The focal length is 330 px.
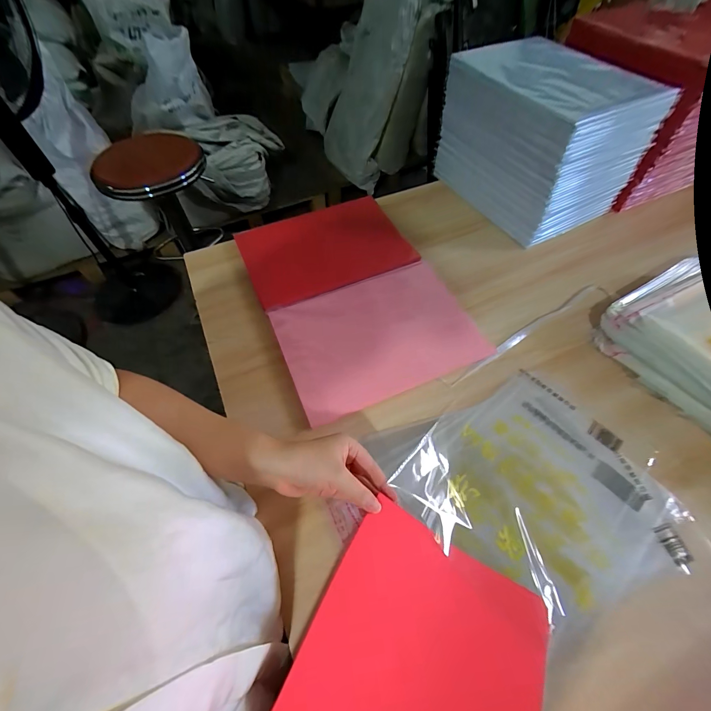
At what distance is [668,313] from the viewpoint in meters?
0.475

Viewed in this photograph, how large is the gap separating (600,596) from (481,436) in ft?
0.636

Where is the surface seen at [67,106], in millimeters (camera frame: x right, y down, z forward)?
(-1168, -1008, 1346)

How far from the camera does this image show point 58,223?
1.463 metres

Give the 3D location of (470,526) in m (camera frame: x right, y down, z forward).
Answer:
(0.132, 0.196, 0.382)

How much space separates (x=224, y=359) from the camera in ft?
1.682

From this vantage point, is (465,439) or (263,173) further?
(263,173)

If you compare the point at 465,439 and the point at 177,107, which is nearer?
the point at 465,439

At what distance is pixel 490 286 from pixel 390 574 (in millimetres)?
475

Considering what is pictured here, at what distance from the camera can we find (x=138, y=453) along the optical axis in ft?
0.846

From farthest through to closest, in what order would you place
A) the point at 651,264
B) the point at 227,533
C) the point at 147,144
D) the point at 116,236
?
the point at 116,236
the point at 147,144
the point at 651,264
the point at 227,533

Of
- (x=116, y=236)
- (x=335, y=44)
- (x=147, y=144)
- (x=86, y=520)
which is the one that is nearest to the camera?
(x=86, y=520)

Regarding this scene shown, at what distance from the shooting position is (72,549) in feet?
0.548

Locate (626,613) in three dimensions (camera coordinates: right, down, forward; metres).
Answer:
(0.276, 0.263, 0.339)

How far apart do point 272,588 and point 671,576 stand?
1.388ft

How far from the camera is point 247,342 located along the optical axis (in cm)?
53.1

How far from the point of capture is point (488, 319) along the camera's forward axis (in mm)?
556

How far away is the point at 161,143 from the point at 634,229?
1.242 m

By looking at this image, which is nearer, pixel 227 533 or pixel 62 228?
pixel 227 533

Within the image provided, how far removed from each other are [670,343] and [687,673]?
36.9cm

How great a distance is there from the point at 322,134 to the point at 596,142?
1.981 metres

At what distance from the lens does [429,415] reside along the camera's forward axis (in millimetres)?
456

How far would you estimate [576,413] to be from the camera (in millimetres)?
459
